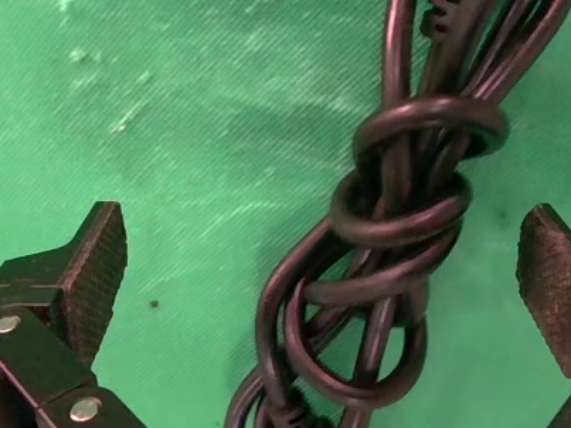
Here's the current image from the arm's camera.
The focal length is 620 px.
i need the depth for point (482,3)
I need it in centimetres. Roughly 10.3cm from the viewpoint.
i need the depth for point (468,26)
I need it in centimetres. Roughly 10.5cm from the viewpoint.
i need the depth for point (473,10)
I need it in centimetres. Roughly 10.3cm from the viewpoint.
